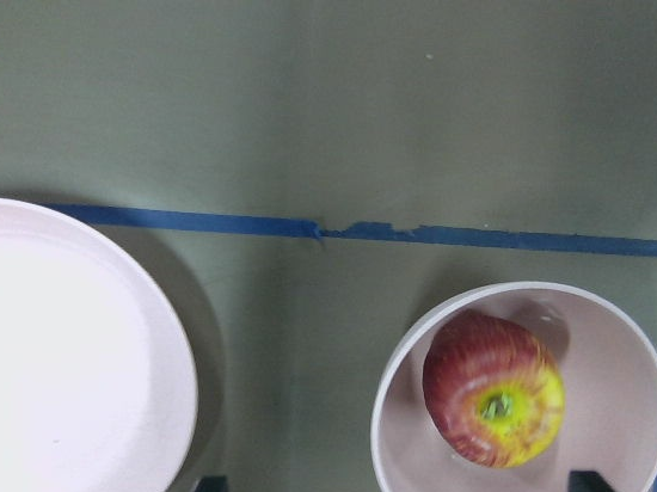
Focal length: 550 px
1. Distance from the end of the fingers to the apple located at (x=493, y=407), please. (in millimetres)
roughly 128 millimetres
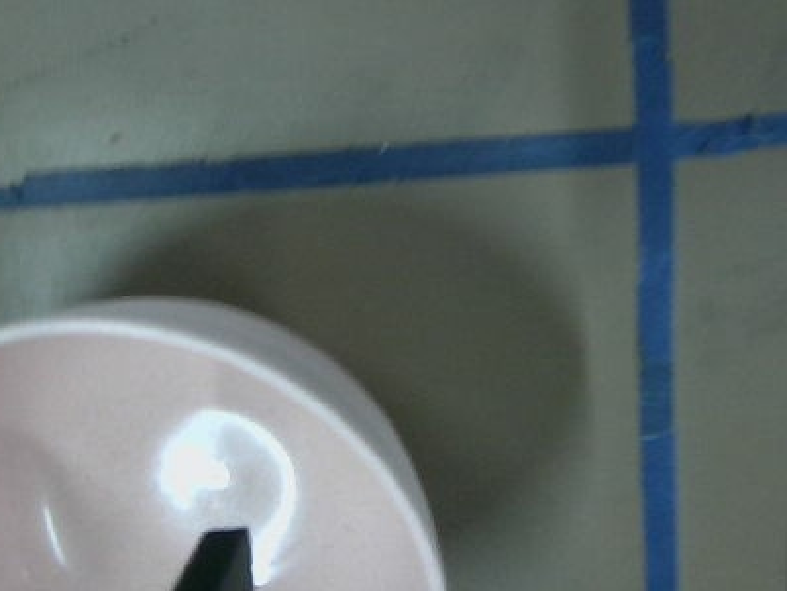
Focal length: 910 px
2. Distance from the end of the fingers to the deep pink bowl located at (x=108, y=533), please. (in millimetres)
roughly 164 millimetres
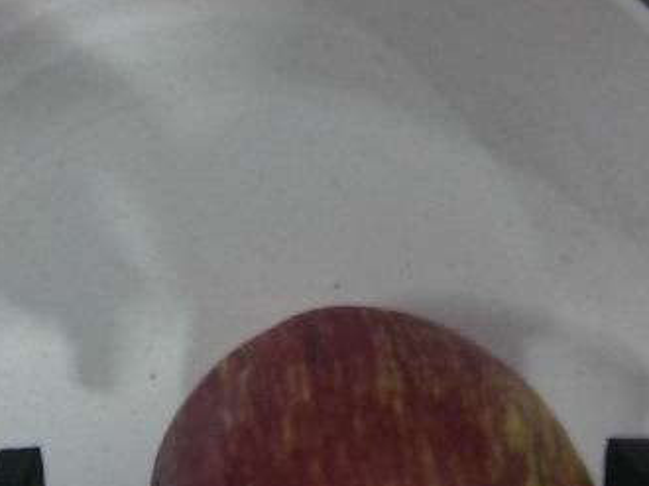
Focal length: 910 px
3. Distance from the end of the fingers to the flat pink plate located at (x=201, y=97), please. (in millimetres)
roughly 69 millimetres
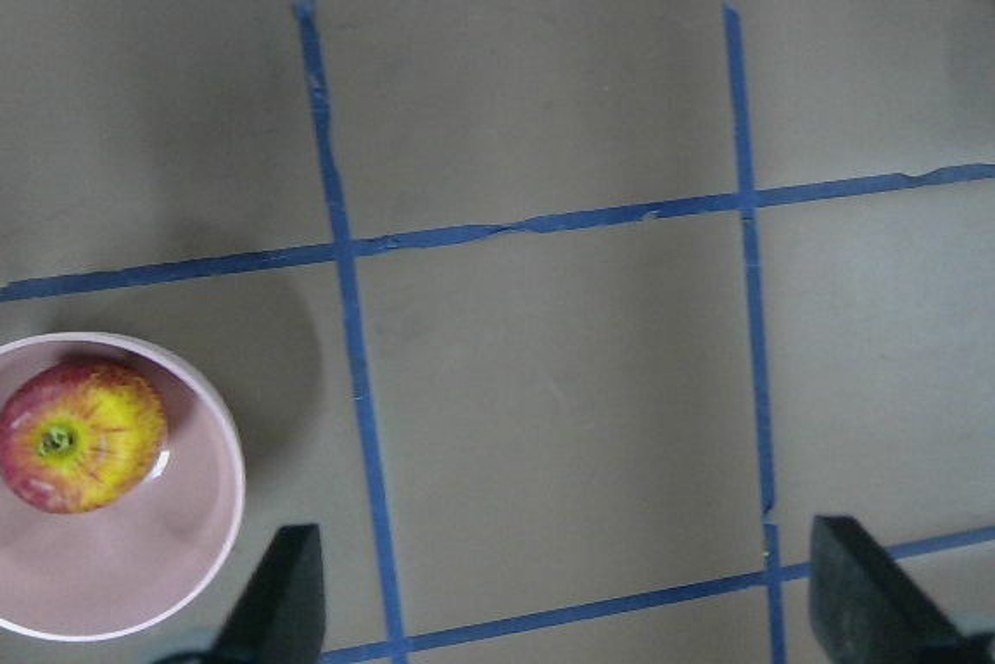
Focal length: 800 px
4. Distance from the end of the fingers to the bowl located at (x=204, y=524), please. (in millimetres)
roughly 323 millimetres
